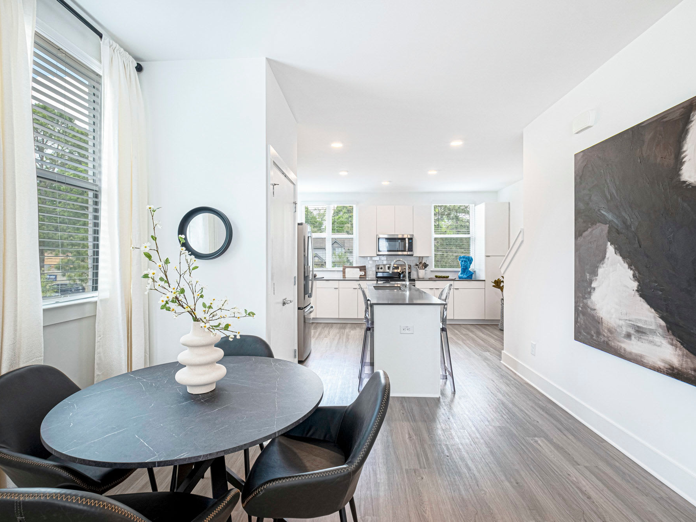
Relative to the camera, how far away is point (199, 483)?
2.00 meters

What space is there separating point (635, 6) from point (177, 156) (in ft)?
9.63

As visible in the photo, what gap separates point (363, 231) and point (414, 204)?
1268mm

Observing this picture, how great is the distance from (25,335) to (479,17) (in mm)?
2834

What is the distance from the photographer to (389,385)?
1.29m

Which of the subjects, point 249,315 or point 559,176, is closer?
point 249,315

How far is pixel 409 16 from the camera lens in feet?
6.38

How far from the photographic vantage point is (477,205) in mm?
6982

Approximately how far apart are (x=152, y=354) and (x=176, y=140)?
1.54 m

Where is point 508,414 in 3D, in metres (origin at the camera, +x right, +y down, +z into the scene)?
(1.31, 1.25, 2.74)

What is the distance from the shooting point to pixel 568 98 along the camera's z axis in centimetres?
282

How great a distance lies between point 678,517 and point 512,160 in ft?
13.8

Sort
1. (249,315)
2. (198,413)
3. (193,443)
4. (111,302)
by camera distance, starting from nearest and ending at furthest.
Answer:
(193,443)
(198,413)
(249,315)
(111,302)

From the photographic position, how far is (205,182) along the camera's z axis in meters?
2.48

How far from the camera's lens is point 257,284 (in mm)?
2469

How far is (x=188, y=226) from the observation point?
248cm

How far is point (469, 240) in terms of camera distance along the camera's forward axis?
713cm

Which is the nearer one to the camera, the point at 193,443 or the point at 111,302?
the point at 193,443

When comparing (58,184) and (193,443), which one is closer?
(193,443)

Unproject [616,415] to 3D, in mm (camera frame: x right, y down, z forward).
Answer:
(1823, 1047, 2255)

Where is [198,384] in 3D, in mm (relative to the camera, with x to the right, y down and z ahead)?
(-589, 492, 1394)

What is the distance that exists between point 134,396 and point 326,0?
2118mm

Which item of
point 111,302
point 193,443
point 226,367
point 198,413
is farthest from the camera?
point 111,302
